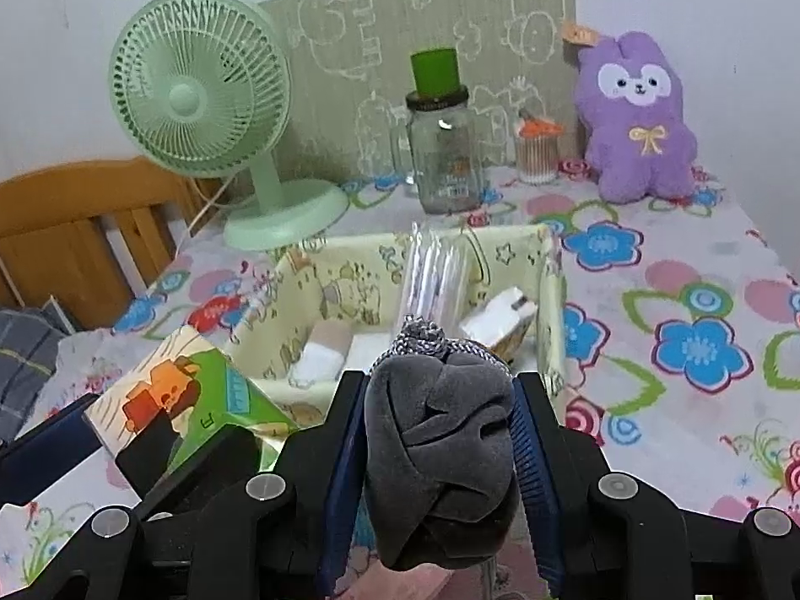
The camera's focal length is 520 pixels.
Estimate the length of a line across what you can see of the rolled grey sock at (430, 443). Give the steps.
Physical size ~ 2.8 cm
Endpoints: (367, 445), (512, 441)
Apparent size = sqrt((512 - 367)**2 + (445 - 441)**2) = 145 px
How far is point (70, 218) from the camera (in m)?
0.805
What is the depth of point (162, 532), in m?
0.066
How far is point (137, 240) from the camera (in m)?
0.817
